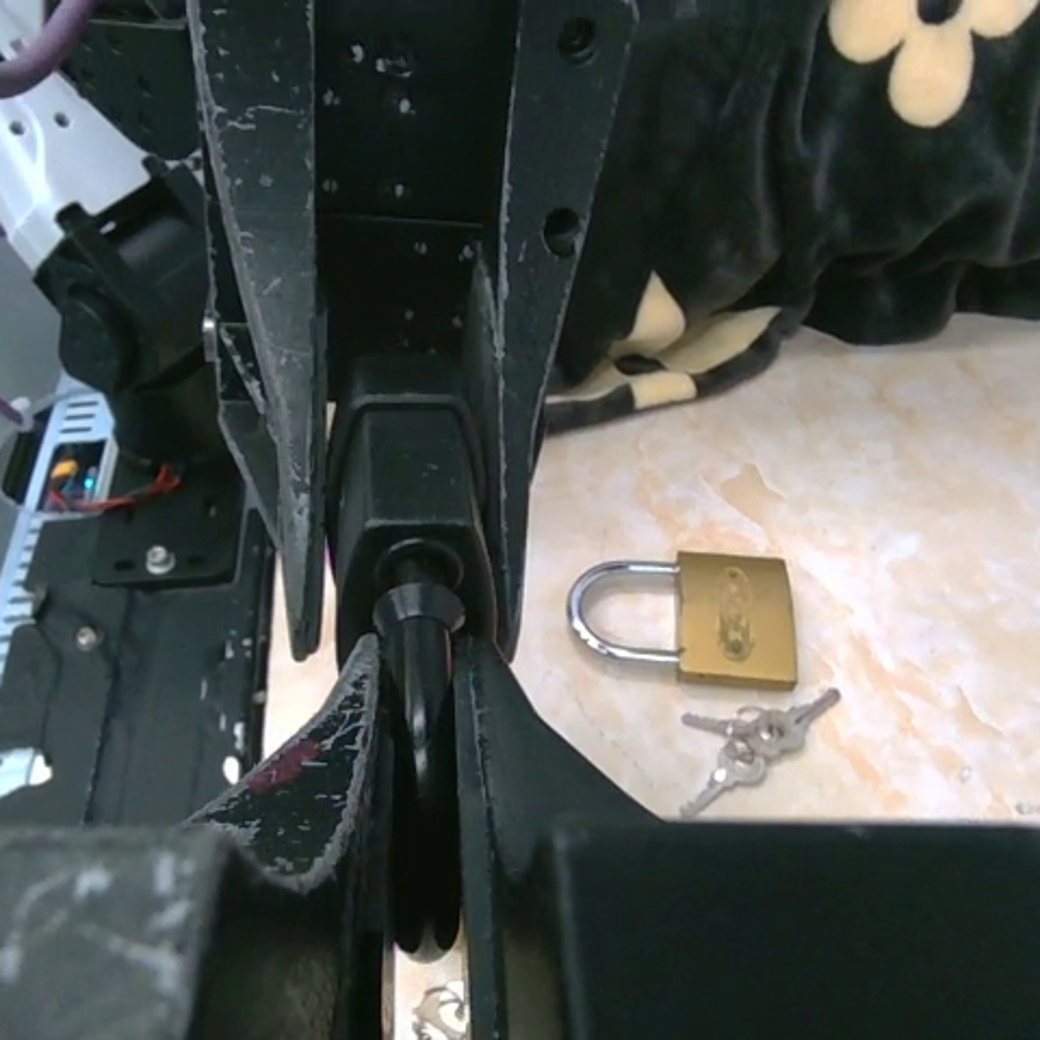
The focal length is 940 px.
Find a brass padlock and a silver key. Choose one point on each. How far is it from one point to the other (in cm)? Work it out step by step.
Brass padlock: pixel (737, 618), depth ≈ 41.8 cm
Silver key: pixel (737, 768), depth ≈ 38.7 cm
Offset across the image ≈ 6.0 cm
Depth offset = 41.8 − 38.7 = 3.1 cm
Distance = √(offset across the image² + depth offset²) = √(6.0² + 3.1²) = 6.8 cm
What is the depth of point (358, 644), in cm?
13.8
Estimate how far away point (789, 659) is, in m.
0.40
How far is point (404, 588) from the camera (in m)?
0.14
